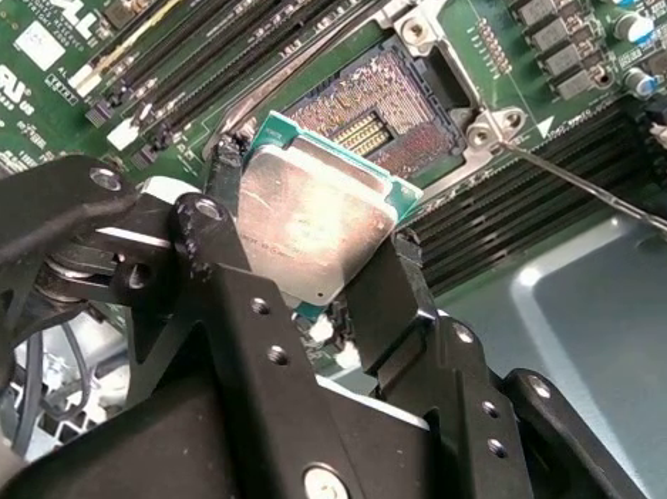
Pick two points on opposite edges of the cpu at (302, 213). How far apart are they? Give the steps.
Real size ~ 4.0 cm
Edges: (240, 179), (372, 252)
Apparent size = sqrt((372 - 240)**2 + (252 - 179)**2) = 151 px
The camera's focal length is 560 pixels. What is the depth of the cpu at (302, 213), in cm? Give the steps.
Distance = focal length * real size / apparent size = 560 * 4.0 / 151 = 14.8 cm
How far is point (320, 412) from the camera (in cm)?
7.5
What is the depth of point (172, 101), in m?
0.197
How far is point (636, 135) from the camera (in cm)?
19.8
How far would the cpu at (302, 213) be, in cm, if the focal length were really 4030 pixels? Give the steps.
Distance = focal length * real size / apparent size = 4030 * 4.0 / 151 = 106.8 cm
